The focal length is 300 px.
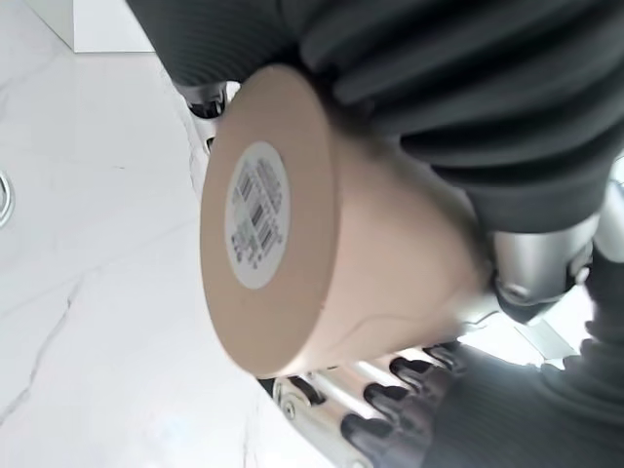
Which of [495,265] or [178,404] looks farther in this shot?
[178,404]

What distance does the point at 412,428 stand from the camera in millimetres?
104

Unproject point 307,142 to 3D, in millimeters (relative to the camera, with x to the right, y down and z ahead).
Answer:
(-3, -23, 66)

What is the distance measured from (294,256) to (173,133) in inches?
25.54

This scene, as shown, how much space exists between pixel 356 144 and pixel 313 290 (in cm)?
3.2

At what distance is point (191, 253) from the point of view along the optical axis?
21.77 inches

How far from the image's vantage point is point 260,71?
7.8 centimetres

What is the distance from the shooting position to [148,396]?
0.467m

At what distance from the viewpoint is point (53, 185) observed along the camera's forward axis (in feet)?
1.653

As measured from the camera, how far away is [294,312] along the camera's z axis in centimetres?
7.0

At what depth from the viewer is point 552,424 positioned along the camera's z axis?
8.7 centimetres

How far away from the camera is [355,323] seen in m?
0.071

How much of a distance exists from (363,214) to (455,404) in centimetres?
8.2

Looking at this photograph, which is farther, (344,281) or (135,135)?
(135,135)

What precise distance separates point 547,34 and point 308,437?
0.131 metres

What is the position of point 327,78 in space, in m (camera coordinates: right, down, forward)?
(0.002, -0.036, 0.064)

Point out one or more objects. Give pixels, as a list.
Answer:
- round barcode sticker [256,215]
- tan cup [361,264]
